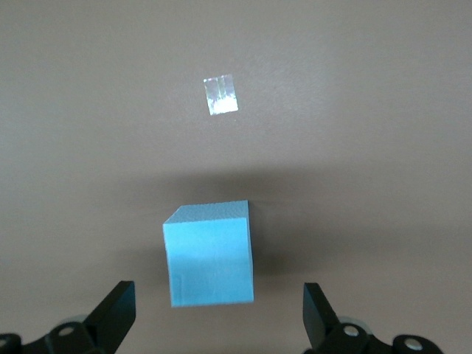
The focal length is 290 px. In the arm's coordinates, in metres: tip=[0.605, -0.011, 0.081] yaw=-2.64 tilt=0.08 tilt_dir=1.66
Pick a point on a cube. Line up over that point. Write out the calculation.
Cube: pixel (210, 254)
Where the gripper would land: (223, 269)
Error right in the image ≈ -0.008 m
Error up in the image ≈ 0.010 m
Image right, in the arm's axes = (cos(yaw), sin(yaw)) = (cos(-2.64), sin(-2.64)) = (-0.877, -0.481)
Image up, in the arm's axes = (-sin(yaw), cos(yaw)) = (0.481, -0.877)
Move = error right × image right + error up × image up = -0.008 × (-0.877, -0.481) + 0.010 × (0.481, -0.877) = (0.012, -0.005) m
Goal = tip + move = (0.605, -0.011) + (0.012, -0.005) = (0.617, -0.016) m
Distance to move = √(0.012² + (-0.005)²) = 0.013 m
Already lined up (within 0.02 m)? 0.013 < 0.02, so yes
